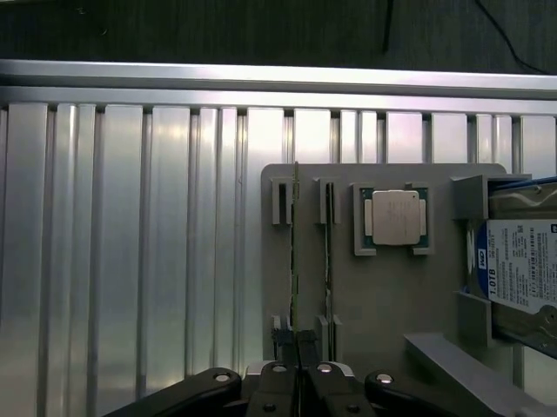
does the grey fixture located at (383, 296) sit closer to the lens than the surface at (22, 16) does
(Y/N)
Y
camera to the surface at (365, 322) distance pls
approx. 27.7 cm
Check: the surface at (432, 136) nearer than 15 cm to camera? (Y/N)
N
how far the surface at (141, 319) from the grey fixture located at (383, 296)
approx. 20.0 cm
How far off is the surface at (234, 209) from whoever took this picture?
approx. 28.7 cm
how far away is the surface at (301, 252) from the camera in this shot
approx. 27.6 cm
Could you estimate how far the surface at (141, 319) is from the camera?
approx. 28.3 cm
What depth would a depth sensor at the camera report for the surface at (186, 83)?
approx. 29.2 cm
